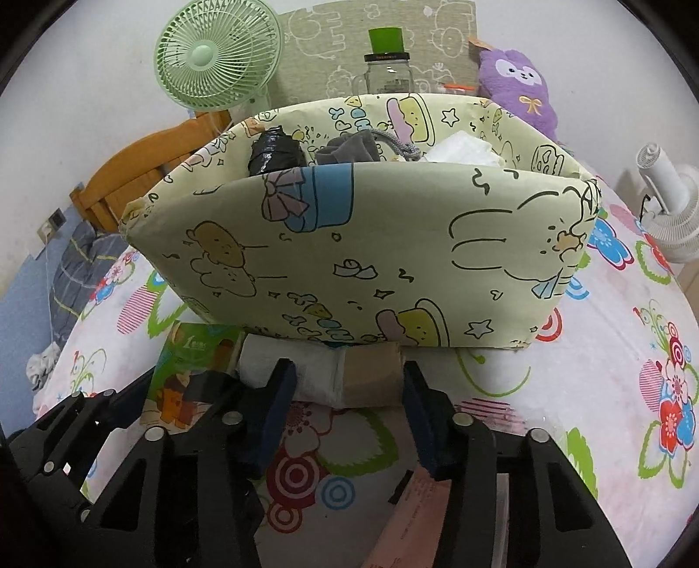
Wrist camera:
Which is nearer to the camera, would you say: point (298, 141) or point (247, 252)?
Point (247, 252).
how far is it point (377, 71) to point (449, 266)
15.5 inches.
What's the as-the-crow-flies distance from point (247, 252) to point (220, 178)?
3.9 inches.
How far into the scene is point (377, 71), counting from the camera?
11.6 inches.
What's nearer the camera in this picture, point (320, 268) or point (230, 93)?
Point (320, 268).
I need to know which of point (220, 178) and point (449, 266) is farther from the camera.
Point (220, 178).
